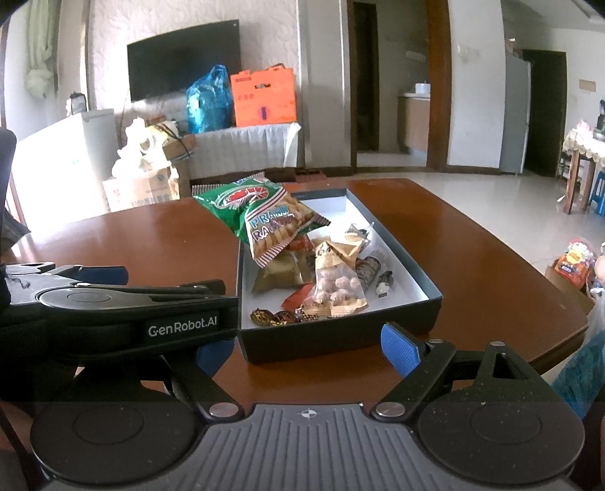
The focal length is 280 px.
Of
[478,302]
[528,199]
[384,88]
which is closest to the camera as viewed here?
[478,302]

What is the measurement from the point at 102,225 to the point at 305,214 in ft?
1.660

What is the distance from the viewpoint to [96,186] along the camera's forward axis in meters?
1.452

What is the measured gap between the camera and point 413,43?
2.753m

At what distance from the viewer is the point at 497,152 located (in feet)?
8.068

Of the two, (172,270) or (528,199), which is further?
(528,199)

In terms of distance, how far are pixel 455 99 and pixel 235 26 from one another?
2.058 meters

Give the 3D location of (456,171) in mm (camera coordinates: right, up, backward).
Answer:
(1508, 881, -2508)

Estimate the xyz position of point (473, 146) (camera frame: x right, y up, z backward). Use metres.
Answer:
(1.707, 1.155, -2.392)

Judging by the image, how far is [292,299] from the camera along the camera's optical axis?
292 mm

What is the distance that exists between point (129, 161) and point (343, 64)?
5.667 feet

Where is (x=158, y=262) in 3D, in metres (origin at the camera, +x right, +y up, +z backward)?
(-0.226, -0.008, -0.380)

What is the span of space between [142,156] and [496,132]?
3.255 m

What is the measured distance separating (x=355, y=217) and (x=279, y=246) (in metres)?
0.170

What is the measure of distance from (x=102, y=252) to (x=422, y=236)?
1.812ft

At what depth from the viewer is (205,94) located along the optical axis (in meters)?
1.543

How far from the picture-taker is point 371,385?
0.681 feet

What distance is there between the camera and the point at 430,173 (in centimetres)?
249.4

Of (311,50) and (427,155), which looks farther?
(427,155)

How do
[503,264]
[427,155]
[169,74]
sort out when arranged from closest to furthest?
[503,264]
[169,74]
[427,155]

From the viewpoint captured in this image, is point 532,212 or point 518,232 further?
point 532,212

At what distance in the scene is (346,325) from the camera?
0.223 metres

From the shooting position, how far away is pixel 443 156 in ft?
7.946
